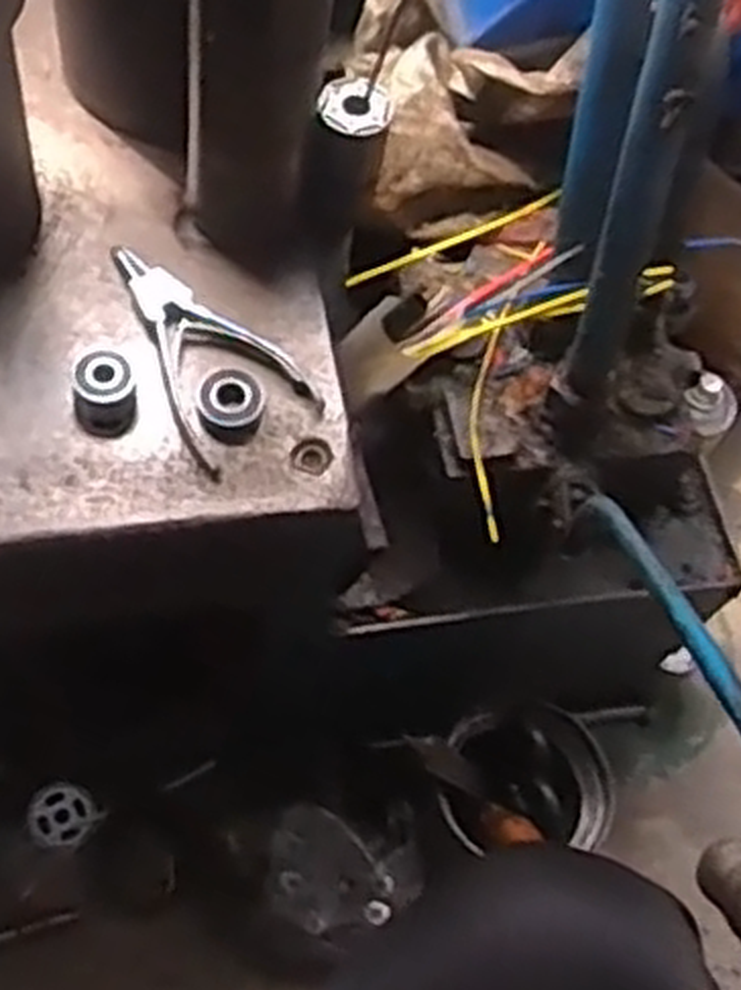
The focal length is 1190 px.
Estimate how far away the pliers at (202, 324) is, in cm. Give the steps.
Opposite edges: (112, 249), (327, 410)
Actual size across the line of sight ≈ 13.7 cm
Size in the image = √((327 - 112)² + (410 - 249)²) = 269 px
Distance = focal length × actual size / size in the image = 1190 × 13.7 / 269 = 60.6 cm
